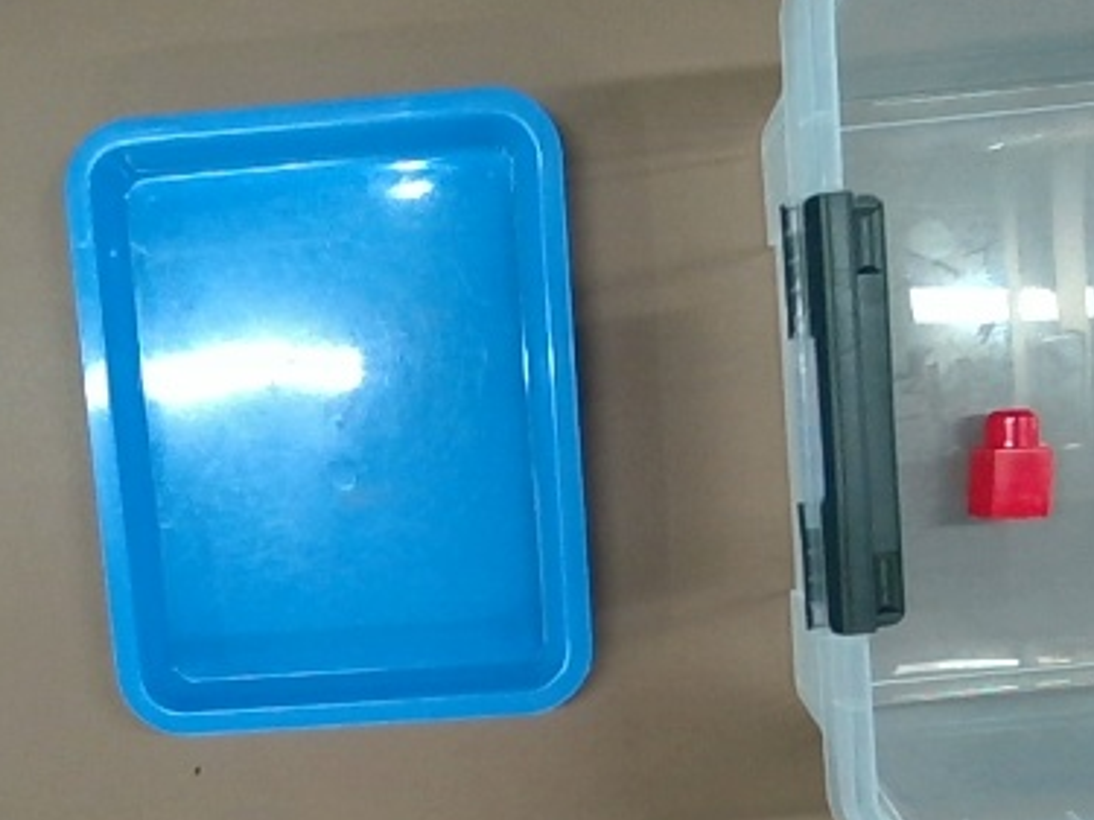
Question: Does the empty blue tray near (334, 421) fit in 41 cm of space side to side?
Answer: Yes

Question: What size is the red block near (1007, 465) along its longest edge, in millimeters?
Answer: 59 mm

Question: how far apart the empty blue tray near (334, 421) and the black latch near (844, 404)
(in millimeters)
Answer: 291 mm

